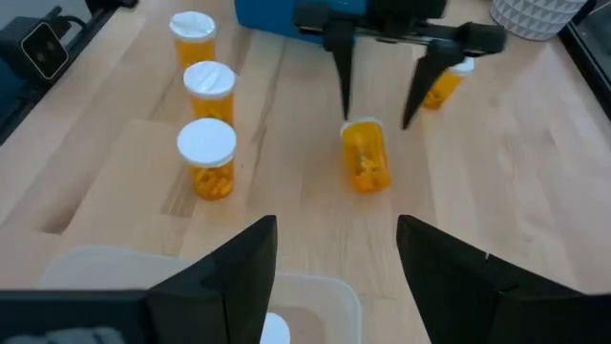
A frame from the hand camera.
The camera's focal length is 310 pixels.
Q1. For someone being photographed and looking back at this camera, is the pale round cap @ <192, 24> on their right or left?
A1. right

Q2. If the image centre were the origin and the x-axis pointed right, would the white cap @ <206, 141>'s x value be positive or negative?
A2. negative

